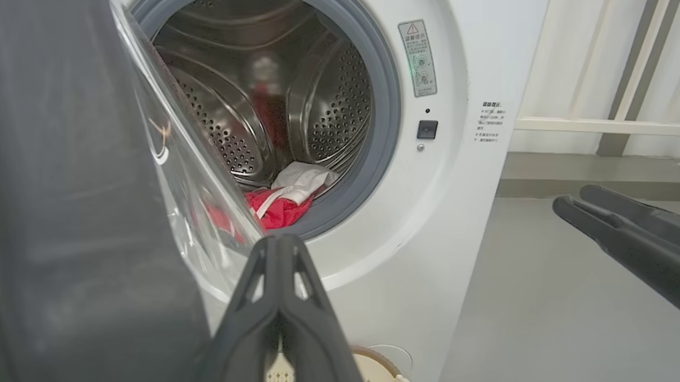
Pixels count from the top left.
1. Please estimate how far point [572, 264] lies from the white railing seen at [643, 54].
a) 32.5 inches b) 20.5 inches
a
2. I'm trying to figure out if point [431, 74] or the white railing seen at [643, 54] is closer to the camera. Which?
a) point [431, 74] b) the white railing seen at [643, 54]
a
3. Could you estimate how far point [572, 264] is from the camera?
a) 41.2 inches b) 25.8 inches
a
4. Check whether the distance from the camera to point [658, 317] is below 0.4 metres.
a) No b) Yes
a
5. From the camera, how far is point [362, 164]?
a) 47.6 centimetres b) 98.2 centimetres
a
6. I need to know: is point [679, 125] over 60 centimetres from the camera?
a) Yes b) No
a
